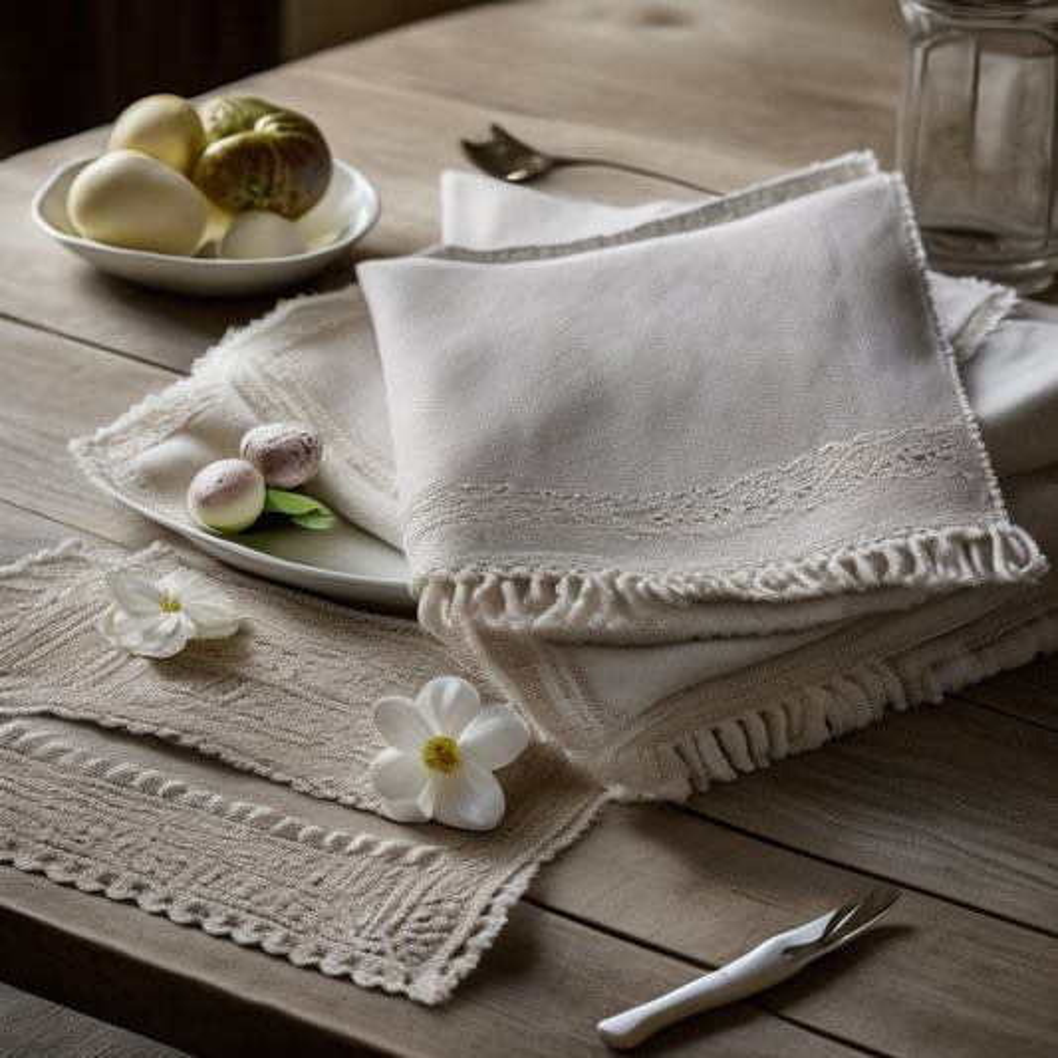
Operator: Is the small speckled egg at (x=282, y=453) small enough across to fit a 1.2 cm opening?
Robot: No
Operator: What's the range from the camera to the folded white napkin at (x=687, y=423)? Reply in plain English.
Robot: It's 95.7 cm away.
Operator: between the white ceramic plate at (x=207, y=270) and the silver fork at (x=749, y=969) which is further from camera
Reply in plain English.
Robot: The white ceramic plate is farther.
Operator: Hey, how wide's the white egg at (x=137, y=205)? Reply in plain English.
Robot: It measures about 4.0 cm.
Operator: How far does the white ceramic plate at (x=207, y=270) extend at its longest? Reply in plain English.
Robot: 14.4 cm end to end.
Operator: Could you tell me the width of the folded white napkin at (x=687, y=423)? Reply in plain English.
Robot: It's about 20.5 cm across.
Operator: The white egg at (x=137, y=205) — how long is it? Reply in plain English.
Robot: 6.1 cm or so.
